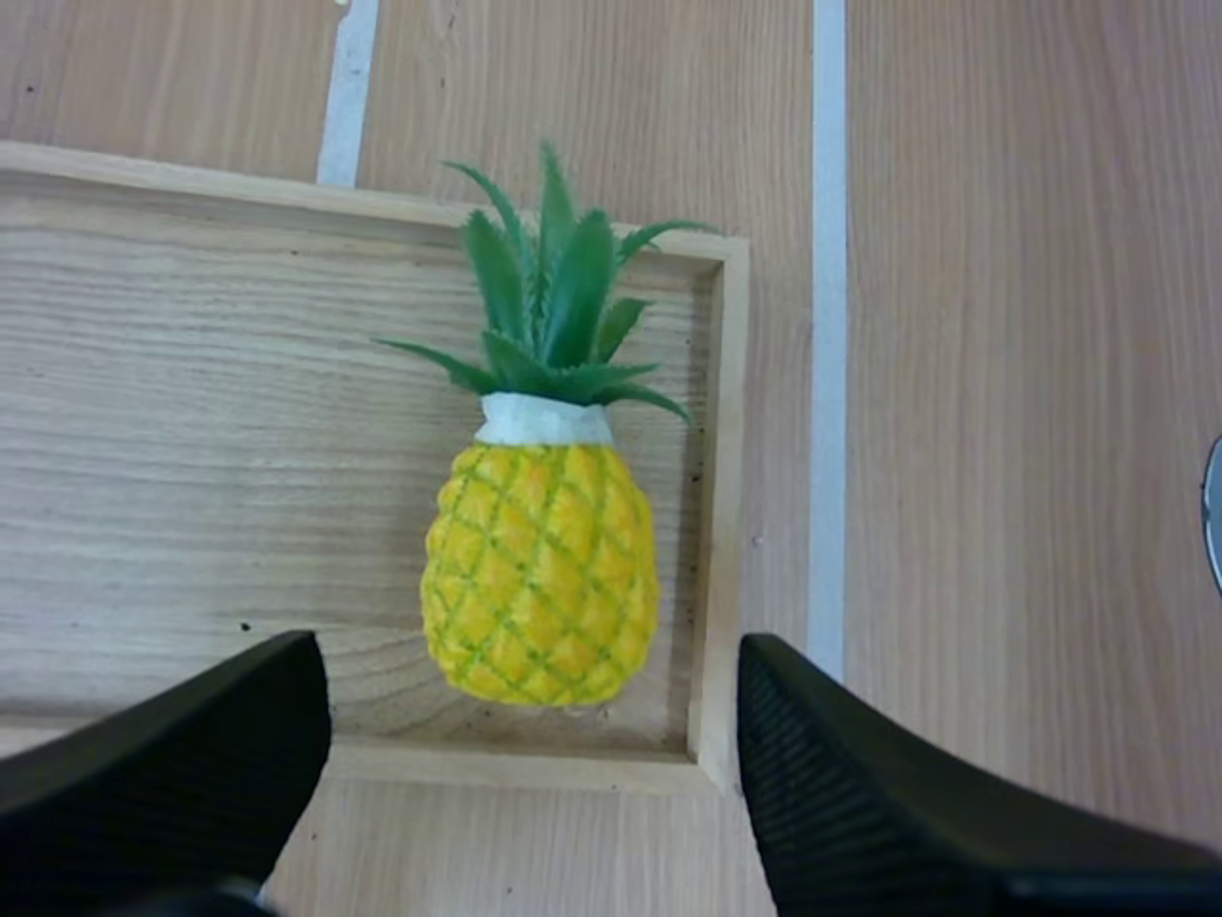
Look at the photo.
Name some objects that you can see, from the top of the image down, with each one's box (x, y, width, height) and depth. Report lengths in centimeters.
1. wooden tray: [0, 143, 748, 650], 20.9 cm
2. yellow toy pineapple: [382, 143, 321, 562], 15.9 cm

